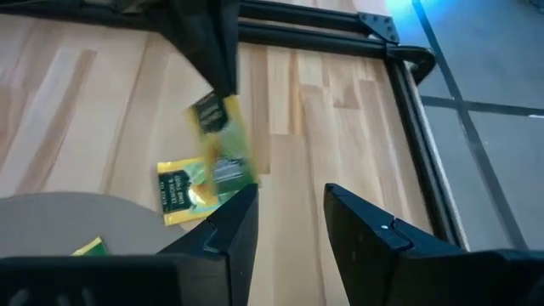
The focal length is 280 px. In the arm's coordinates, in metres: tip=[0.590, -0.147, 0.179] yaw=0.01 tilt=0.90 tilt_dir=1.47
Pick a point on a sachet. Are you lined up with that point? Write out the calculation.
Sachet: pixel (183, 194)
Spot straight below the gripper: (257, 267)
Offset right in the image ≈ -0.077 m
Offset up in the image ≈ 0.066 m
Image right, in the arm's axes = (cos(yaw), sin(yaw)) = (cos(0.01), sin(0.01)) = (1.000, 0.010)
Image up, in the arm's axes = (-sin(yaw), cos(yaw)) = (-0.010, 1.000)
Move = offset right × image right + offset up × image up = -0.077 × (1.000, 0.010) + 0.066 × (-0.010, 1.000) = (-0.078, 0.065) m
New position = tip + move = (0.590, -0.147) + (-0.078, 0.065) = (0.512, -0.082) m
Distance to move = √((-0.078)² + 0.065²) = 0.102 m
Lined up (within 0.02 m)? 0.102 ≥ 0.02, so no
